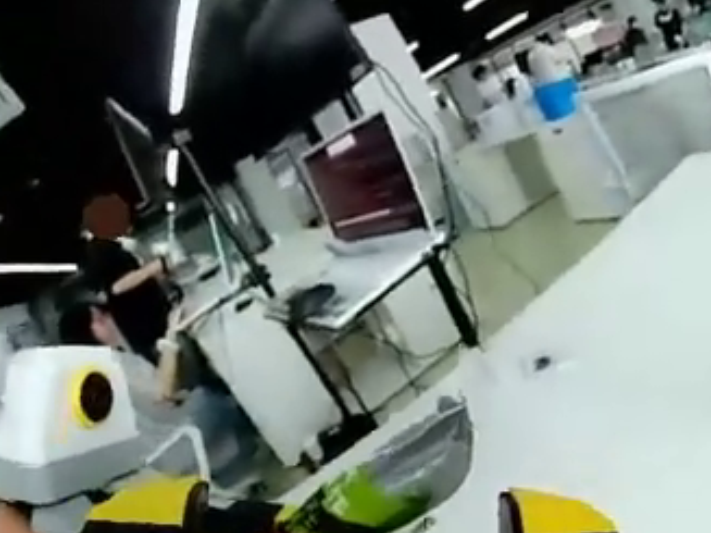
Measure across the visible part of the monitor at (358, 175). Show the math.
True size ~ 20.7 cm
Edge pixels: (340, 133), (384, 233)
Apparent size = sqrt((384 - 340)**2 + (233 - 133)**2) = 109 px
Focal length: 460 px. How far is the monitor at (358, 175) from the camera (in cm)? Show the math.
Distance = focal length * true size / apparent size = 460 * 20.7 / 109 = 87.4 cm
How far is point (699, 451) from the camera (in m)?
0.268
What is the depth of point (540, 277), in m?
2.506
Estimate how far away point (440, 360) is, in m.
2.229
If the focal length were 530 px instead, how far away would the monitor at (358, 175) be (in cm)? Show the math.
Distance = focal length * true size / apparent size = 530 * 20.7 / 109 = 100.7 cm
